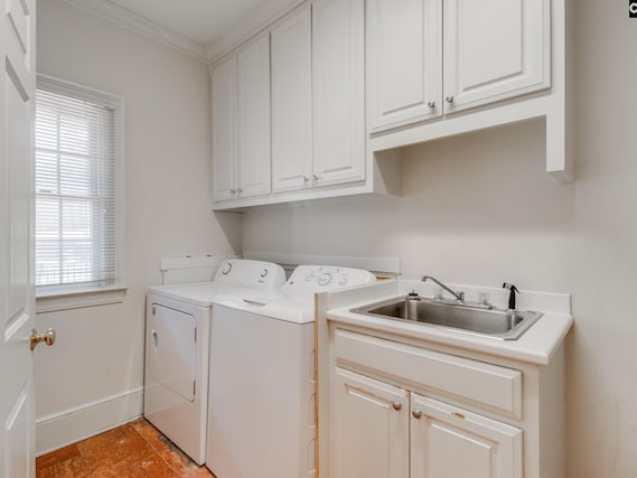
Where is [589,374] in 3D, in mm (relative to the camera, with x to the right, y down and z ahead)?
(1115, 559, 1460)

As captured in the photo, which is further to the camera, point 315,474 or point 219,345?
point 219,345

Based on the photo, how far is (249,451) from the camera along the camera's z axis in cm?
160

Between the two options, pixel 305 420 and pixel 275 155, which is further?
pixel 275 155

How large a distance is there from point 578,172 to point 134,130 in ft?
8.31

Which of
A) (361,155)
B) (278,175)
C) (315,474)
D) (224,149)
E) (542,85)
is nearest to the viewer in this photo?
(542,85)

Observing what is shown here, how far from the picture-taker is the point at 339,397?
1478mm

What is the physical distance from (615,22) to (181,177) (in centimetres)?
252

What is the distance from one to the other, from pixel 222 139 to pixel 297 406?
1.99m

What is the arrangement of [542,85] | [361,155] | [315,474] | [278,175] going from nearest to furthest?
[542,85]
[315,474]
[361,155]
[278,175]

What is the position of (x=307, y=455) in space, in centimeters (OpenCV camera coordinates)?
(-5, 92, 145)

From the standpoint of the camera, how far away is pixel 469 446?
114 centimetres

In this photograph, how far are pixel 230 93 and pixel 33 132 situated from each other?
5.45ft

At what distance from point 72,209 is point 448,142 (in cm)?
223

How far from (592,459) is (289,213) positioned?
6.79ft

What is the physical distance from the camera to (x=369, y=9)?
1.69m

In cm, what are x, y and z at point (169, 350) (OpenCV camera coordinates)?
(-92, 69, 208)

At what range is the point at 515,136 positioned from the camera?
1.60m

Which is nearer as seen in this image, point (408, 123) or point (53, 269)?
point (408, 123)

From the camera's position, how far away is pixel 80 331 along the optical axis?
2071mm

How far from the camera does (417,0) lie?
1.52 meters

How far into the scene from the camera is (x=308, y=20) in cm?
198

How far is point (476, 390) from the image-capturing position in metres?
1.12
